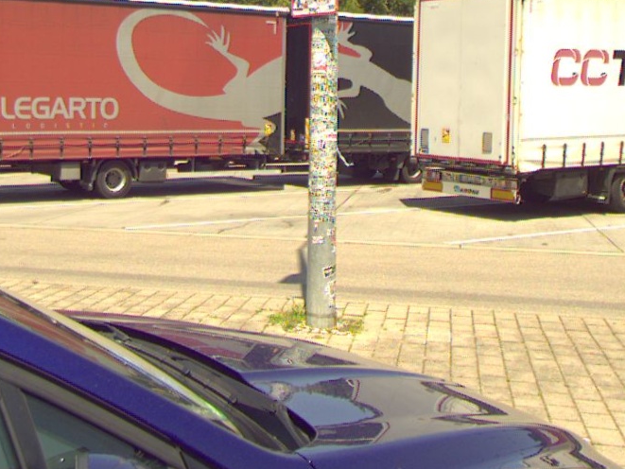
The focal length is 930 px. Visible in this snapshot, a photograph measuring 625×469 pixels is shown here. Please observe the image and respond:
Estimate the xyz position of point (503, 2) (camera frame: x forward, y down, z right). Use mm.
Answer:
(15709, -3726, 3131)

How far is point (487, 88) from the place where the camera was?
1653 centimetres

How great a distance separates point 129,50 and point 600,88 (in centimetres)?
911

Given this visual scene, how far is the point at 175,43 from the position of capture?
63.1ft

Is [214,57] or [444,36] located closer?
[444,36]

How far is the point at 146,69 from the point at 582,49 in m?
8.43

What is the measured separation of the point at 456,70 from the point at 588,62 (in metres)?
2.40

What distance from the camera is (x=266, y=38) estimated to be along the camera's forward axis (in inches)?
811

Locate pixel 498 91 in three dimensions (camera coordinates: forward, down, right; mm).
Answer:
(16222, -2363, 3124)

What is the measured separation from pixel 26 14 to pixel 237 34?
4.86 metres

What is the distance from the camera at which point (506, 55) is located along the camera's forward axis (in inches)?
637

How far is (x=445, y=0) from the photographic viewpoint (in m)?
17.1

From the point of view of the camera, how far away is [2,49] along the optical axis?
17.0 meters

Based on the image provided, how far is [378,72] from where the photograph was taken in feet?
74.7

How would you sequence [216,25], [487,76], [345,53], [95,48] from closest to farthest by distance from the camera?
1. [487,76]
2. [95,48]
3. [216,25]
4. [345,53]

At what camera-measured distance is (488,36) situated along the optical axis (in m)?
16.4

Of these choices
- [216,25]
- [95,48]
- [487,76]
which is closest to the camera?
[487,76]

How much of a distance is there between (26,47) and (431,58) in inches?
305

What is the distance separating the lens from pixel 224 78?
2014cm

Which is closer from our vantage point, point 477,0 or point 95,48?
point 477,0

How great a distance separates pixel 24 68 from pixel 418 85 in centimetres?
759

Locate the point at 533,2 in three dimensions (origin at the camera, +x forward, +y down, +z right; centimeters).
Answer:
(1631, -385, 376)

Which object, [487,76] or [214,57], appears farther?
[214,57]
